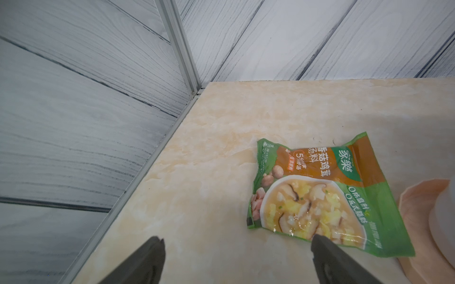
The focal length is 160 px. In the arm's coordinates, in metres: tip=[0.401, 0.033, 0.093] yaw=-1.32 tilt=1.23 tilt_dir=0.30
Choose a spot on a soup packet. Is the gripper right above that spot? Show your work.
Soup packet: at (320, 193)
Where the gripper would land: (244, 268)
Gap right in the picture ≈ 0.089 m
Gap up in the picture ≈ 0.060 m
Picture right, in the arm's axes = (cos(yaw), sin(yaw)) = (cos(-1.32), sin(-1.32)) = (0.248, -0.969)
Picture up, in the arm's axes = (-sin(yaw), cos(yaw)) = (0.969, 0.248)
Move = gap right × picture right + gap up × picture up = 0.089 × (0.248, -0.969) + 0.060 × (0.969, 0.248) = (0.080, -0.071) m
Goal = tip + move = (0.401, 0.033) + (0.080, -0.071) = (0.481, -0.038) m
Distance to move = √(0.080² + (-0.071)²) = 0.107 m
Lined up (within 0.02 m)? 0.107 ≥ 0.02, so no
